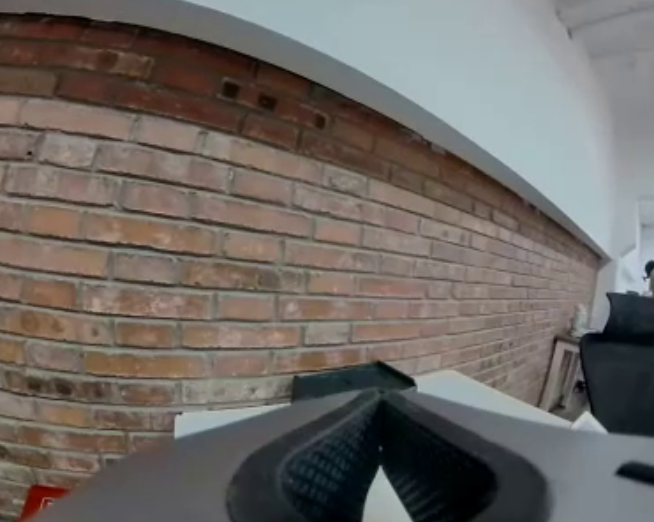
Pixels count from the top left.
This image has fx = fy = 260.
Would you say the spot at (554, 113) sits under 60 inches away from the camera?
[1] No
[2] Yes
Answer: 2
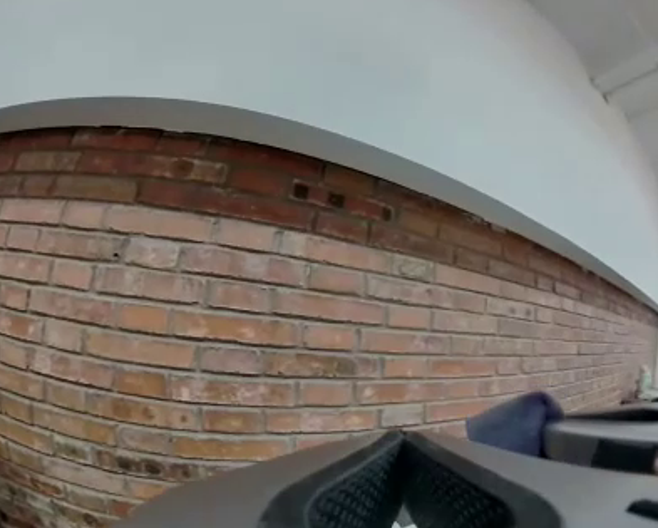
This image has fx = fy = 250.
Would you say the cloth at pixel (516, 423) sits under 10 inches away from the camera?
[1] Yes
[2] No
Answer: 1
